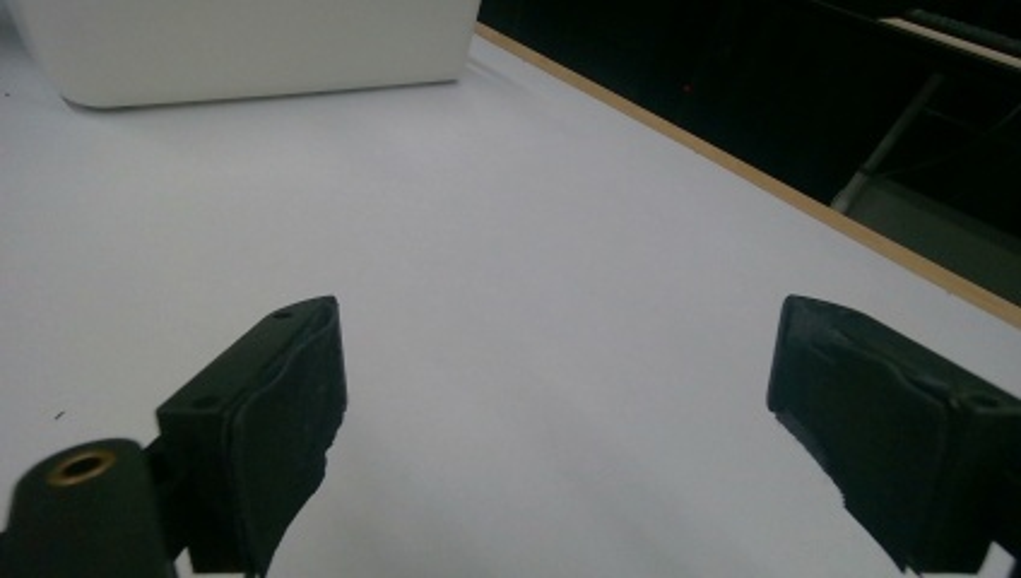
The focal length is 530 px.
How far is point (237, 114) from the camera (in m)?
0.303
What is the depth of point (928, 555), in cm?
6.5
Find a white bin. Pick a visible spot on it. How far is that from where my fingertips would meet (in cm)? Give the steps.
Where the fingertips would meet: pixel (550, 319), depth ≈ 11.2 cm
White bin: pixel (128, 54), depth ≈ 26.1 cm
Ahead = object depth - fingertip depth = 26.1 - 11.2 = 14.9 cm
Right of the fingertips ≈ -20.0 cm
Down from the fingertips ≈ -12.4 cm
Straight-line distance = √(ahead² + right² + down²) = √(14.9² + (-20.0)² + (-12.4)²) = 27.9 cm
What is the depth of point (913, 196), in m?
1.458
